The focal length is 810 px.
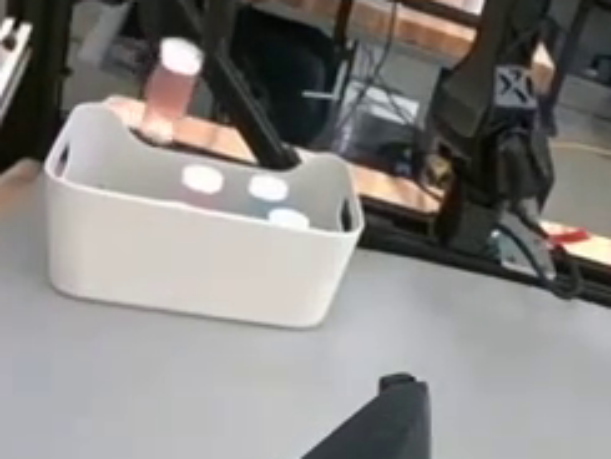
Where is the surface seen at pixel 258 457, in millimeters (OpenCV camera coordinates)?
(-24, 123, 447)

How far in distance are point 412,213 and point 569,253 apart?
14.9cm

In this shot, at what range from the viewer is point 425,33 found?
1.561m

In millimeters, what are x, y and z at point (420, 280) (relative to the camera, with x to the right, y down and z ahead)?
(94, 41, 655)

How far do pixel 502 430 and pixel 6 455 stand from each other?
0.279m

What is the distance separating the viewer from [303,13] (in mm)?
1627

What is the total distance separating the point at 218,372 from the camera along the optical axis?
0.505m

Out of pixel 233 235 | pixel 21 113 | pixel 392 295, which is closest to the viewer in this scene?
pixel 233 235

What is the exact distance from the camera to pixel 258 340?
1.783 ft

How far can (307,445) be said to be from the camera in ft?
1.515

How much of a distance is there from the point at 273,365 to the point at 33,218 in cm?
21.3

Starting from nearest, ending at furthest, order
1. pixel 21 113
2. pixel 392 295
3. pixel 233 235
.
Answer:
pixel 233 235 < pixel 392 295 < pixel 21 113

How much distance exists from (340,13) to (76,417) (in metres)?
1.244

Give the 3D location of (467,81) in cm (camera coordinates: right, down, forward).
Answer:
(12.9, -11.7, 63.8)

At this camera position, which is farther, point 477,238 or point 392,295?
point 477,238

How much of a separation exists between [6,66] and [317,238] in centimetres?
28.0

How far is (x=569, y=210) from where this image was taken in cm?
292.4

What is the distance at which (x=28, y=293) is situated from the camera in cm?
54.2

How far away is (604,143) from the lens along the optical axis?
372.9 centimetres

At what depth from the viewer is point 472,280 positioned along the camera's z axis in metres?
0.673

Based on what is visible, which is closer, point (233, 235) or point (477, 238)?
point (233, 235)

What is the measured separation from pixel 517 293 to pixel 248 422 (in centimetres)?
29.6

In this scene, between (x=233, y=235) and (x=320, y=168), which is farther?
(x=320, y=168)
